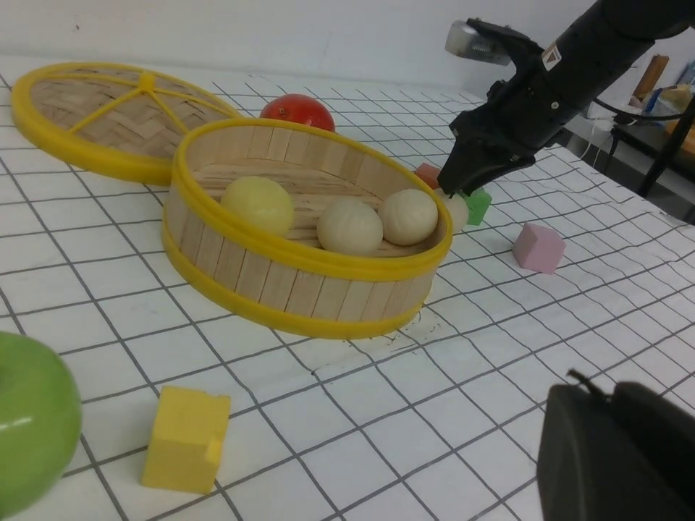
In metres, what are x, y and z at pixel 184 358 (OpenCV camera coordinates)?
(-0.097, 0.059, 0.391)

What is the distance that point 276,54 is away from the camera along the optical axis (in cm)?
89.3

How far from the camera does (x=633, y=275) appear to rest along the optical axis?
2.305 feet

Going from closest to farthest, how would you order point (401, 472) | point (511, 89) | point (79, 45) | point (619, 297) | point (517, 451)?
point (401, 472)
point (517, 451)
point (511, 89)
point (619, 297)
point (79, 45)

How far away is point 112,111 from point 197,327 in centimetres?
25.7

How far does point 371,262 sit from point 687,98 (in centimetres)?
165.4

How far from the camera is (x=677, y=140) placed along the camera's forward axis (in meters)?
1.28

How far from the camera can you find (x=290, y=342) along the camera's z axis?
1.427 ft

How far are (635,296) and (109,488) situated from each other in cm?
54.3

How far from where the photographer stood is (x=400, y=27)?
100.9cm

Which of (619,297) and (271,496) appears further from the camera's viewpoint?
(619,297)

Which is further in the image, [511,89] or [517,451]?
[511,89]

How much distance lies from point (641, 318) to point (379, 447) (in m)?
0.36

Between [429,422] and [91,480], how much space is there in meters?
0.20

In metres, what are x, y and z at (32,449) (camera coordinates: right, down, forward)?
(-0.121, 0.073, 0.251)

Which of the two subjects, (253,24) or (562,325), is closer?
(562,325)

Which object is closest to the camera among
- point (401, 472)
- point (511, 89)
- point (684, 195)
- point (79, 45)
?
point (401, 472)

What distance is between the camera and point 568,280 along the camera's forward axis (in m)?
0.64

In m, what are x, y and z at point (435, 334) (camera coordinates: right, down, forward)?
(0.066, 0.056, 0.492)

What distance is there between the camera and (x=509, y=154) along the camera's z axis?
56.8cm

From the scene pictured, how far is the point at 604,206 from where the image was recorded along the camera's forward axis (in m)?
0.86

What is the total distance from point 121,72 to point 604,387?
52.3cm

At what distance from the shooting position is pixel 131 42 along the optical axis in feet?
2.50
